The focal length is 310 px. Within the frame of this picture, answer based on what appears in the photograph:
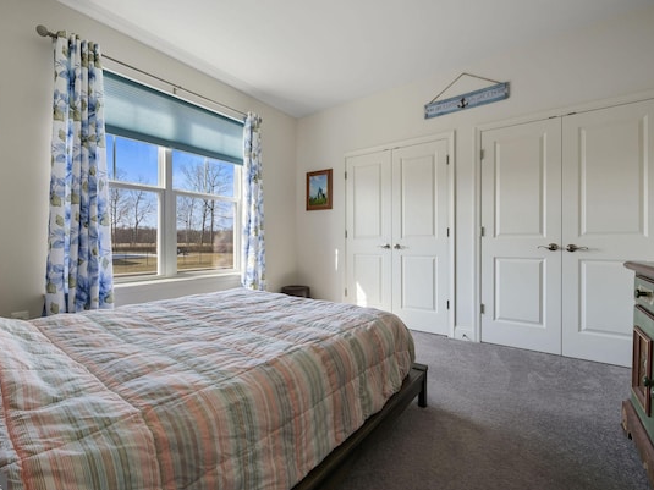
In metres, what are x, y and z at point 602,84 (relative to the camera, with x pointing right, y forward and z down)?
(2.25, 2.64, -1.32)

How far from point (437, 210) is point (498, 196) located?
1.92 feet

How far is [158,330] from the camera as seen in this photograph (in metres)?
1.39

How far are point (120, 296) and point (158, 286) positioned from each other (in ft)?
1.05

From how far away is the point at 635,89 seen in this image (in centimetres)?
253

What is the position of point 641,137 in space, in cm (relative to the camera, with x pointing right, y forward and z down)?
(243, 252, -84)

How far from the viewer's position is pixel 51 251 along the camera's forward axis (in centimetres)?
211

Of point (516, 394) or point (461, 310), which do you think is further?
point (461, 310)

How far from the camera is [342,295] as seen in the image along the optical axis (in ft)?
13.5

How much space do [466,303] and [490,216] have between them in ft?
2.96

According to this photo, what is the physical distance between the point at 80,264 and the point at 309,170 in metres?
2.92

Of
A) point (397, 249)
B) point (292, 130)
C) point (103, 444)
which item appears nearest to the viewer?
point (103, 444)

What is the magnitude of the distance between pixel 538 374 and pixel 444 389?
0.83 metres

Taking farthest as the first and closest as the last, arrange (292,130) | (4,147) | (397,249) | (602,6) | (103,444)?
(292,130), (397,249), (602,6), (4,147), (103,444)

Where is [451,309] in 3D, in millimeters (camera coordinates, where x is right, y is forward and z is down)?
(1289, 3317, 671)

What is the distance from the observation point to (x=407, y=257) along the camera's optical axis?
3.61m

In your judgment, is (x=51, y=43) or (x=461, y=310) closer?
(x=51, y=43)

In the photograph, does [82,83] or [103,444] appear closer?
[103,444]

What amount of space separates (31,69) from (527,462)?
3815mm

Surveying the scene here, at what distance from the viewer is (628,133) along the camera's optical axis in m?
2.55

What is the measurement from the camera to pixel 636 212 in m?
2.53

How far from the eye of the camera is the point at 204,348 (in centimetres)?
115

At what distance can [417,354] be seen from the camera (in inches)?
112
